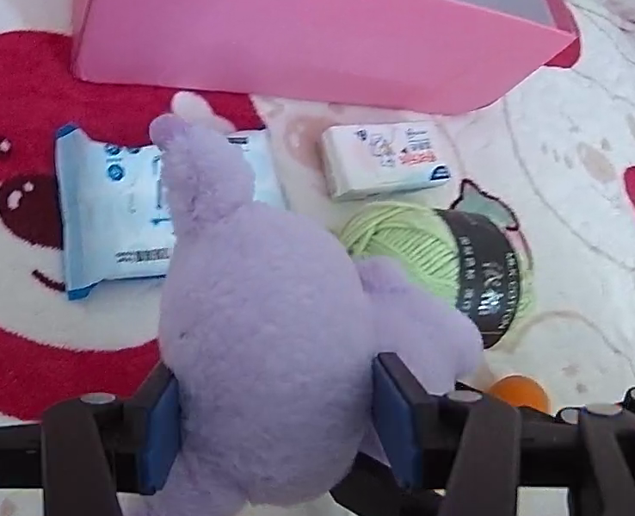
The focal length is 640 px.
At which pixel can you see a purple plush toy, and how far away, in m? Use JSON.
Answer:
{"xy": [270, 311], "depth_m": 0.128}

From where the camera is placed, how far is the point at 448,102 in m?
0.417

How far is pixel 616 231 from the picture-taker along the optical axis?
0.484 metres

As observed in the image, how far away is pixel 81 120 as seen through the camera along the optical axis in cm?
31.1

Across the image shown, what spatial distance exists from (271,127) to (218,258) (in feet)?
0.813

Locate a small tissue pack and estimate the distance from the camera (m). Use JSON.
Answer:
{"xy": [386, 159], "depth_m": 0.377}

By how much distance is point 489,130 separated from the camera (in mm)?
453

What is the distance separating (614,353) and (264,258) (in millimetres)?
379

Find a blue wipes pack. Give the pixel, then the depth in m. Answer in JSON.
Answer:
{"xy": [107, 206], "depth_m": 0.280}

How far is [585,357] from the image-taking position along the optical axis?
1.358 ft

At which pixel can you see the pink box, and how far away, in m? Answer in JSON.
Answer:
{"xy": [314, 34], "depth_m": 0.317}

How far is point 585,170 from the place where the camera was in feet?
1.618

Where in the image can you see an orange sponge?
[519,393]

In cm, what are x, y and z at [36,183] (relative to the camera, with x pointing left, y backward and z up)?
(13.5, -28.8, 3.5)

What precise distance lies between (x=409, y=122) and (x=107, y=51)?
208mm

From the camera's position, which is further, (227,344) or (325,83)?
(325,83)

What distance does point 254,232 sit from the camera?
13.9cm

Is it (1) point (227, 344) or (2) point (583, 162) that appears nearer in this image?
(1) point (227, 344)

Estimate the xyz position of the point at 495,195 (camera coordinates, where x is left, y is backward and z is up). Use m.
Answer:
(-0.123, -0.431, 0.042)

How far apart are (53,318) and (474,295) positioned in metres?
0.197

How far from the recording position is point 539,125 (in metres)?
0.484
